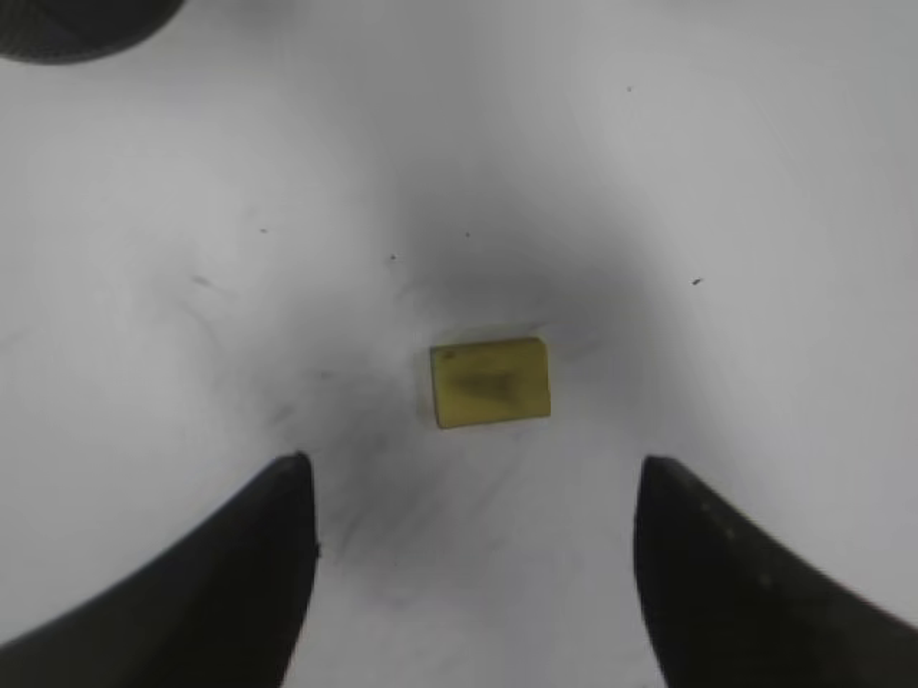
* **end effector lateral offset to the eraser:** Right 0.2 in
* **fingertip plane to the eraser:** 2.8 in
